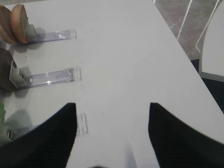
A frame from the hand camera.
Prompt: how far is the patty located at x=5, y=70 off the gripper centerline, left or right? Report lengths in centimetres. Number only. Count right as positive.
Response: -21.0

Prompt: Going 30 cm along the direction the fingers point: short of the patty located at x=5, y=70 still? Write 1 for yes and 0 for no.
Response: 0

